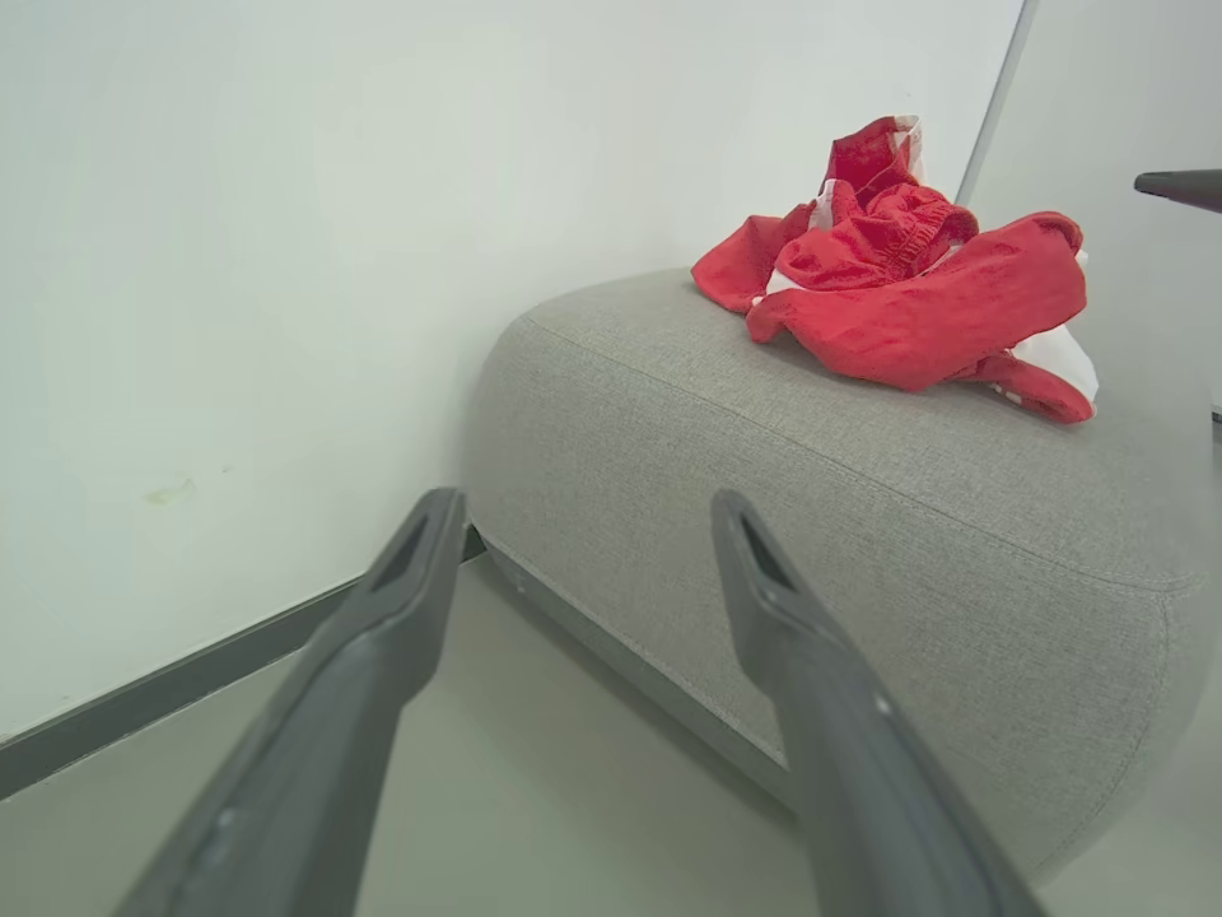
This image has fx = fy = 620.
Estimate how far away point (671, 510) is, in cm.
45.0
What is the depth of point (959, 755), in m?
0.36
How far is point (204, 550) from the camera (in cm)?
51.2
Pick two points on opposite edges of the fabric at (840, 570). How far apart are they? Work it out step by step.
Real span ≈ 51.3 cm
Edge pixels: (485, 540), (1194, 601)
Apparent span = √((1194 - 485)² + (601 - 540)²) = 712 px
